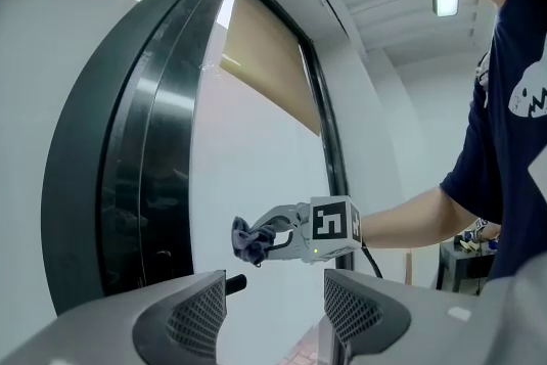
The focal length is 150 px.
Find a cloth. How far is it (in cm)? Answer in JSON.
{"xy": [248, 244], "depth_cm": 26.8}
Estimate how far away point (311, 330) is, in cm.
49.4
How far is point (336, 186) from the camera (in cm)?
80.0
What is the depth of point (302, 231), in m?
0.253
